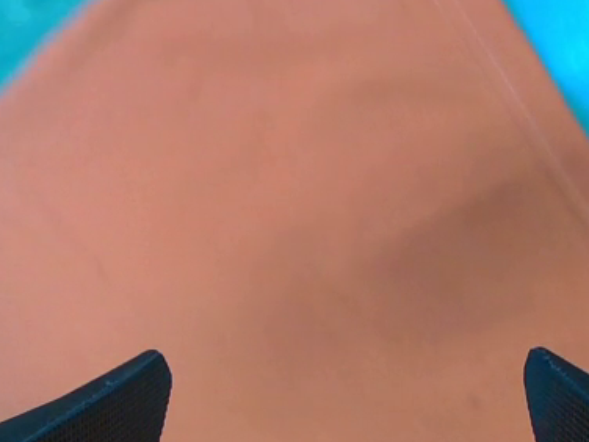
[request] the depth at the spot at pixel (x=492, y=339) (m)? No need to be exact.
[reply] Roughly 0.23 m
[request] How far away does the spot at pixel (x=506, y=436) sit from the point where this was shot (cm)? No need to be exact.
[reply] Roughly 23 cm
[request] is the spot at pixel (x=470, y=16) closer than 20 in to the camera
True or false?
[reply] True
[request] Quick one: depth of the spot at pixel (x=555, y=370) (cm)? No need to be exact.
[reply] Roughly 12 cm
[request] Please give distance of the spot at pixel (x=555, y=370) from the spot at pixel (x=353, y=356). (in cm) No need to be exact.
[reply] Roughly 14 cm
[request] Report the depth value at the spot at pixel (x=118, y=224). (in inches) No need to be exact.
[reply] Roughly 11 in
